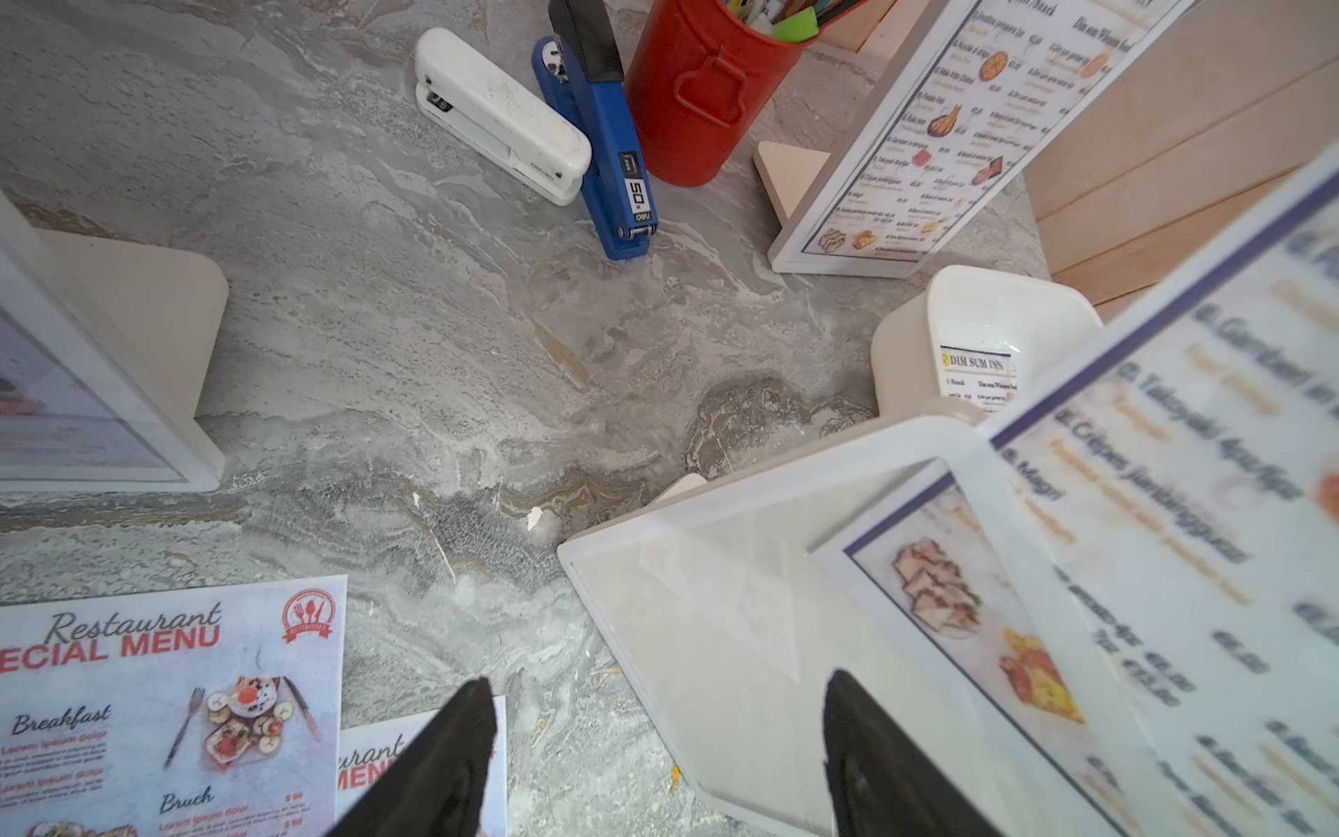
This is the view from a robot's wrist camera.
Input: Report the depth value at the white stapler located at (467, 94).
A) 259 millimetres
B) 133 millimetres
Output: A
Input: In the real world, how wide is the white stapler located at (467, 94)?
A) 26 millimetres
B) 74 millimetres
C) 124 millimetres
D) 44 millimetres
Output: D
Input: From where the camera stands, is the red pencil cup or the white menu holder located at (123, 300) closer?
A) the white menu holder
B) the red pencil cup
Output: A
